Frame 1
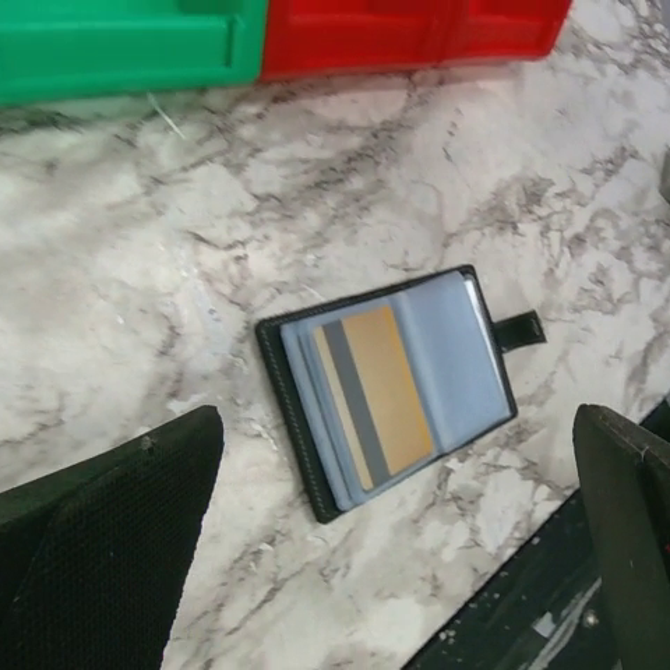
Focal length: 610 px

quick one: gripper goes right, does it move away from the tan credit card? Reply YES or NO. YES
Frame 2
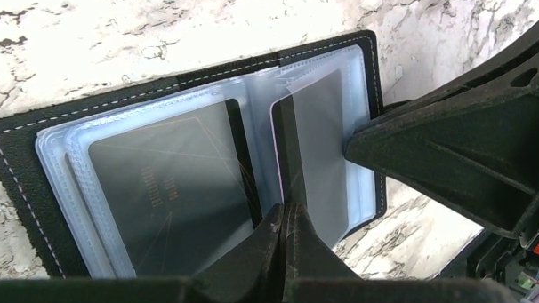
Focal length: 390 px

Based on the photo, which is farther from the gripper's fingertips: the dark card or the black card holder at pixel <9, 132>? black card holder
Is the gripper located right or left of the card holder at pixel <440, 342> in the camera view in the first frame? left
